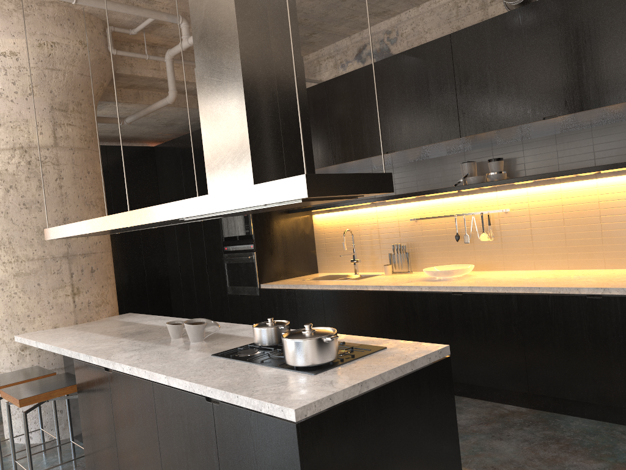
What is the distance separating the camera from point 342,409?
2.09 meters

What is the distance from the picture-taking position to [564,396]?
3.99 m

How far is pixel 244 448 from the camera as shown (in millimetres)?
2168

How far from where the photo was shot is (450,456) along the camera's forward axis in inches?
101

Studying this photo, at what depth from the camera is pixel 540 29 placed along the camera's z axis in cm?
388

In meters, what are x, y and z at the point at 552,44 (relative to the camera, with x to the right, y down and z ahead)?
(1.69, -1.34, 3.83)

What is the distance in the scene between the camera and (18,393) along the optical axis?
3.56 meters

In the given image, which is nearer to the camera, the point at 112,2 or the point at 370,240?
the point at 112,2

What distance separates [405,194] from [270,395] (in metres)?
3.81

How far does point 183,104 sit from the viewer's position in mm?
6505

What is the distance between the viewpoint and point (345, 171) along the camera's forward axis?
622 centimetres

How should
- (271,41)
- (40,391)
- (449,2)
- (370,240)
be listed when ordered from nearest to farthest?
(271,41)
(40,391)
(449,2)
(370,240)

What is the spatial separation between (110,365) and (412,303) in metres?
2.76

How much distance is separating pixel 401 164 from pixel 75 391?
4021mm

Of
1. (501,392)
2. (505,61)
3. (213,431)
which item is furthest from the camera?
(501,392)

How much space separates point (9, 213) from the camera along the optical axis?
15.0 ft

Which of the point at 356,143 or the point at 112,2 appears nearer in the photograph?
the point at 112,2

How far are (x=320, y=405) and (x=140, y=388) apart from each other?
124 centimetres

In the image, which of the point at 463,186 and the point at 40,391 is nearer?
the point at 40,391

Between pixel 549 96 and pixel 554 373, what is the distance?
6.65 feet

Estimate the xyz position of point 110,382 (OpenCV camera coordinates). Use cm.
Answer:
(-116, 84, 310)

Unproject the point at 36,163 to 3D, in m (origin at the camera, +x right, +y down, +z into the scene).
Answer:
(-2.35, -0.61, 4.61)

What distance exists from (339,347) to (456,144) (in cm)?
271
